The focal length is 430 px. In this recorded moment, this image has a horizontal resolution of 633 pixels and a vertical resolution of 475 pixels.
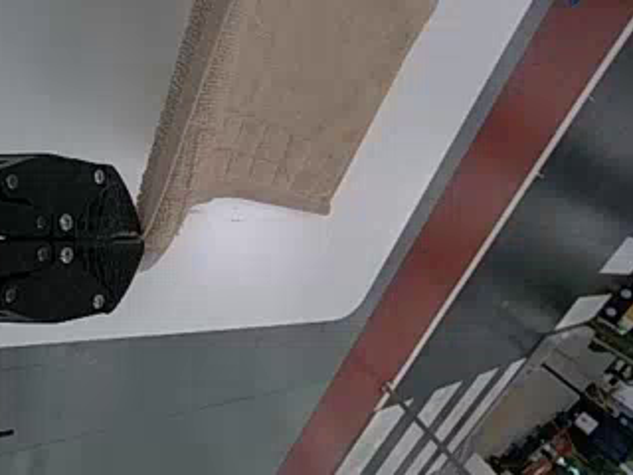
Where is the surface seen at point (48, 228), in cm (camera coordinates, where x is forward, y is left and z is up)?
(14.6, 9.6, 0.3)

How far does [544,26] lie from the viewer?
2024mm

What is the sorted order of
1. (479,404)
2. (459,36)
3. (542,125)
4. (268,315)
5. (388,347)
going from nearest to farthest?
(459,36) → (268,315) → (542,125) → (388,347) → (479,404)

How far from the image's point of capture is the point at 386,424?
3878 mm

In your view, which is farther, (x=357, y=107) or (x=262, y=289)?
(x=262, y=289)

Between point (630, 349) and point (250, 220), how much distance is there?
903.8 centimetres

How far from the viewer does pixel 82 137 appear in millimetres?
278

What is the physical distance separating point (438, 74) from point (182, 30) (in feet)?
0.942

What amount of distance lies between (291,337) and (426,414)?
9.798 ft

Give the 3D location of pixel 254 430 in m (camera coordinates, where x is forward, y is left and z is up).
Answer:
(2.431, 0.361, -1.103)

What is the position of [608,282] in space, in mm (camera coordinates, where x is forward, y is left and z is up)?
(6622, -4279, -657)

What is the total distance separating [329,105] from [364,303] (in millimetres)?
2100

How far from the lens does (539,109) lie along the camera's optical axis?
2.420 meters

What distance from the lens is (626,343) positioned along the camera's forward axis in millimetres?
7522

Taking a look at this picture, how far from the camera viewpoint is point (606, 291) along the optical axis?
277.50 inches

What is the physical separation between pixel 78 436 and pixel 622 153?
14.205 feet

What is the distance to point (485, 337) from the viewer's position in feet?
14.025

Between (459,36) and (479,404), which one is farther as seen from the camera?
(479,404)

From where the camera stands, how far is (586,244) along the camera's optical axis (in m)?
4.696

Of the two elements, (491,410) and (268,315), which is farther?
(491,410)

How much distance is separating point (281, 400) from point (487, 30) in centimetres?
229.7

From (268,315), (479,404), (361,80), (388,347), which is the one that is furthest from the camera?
(479,404)

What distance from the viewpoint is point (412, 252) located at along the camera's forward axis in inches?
95.44
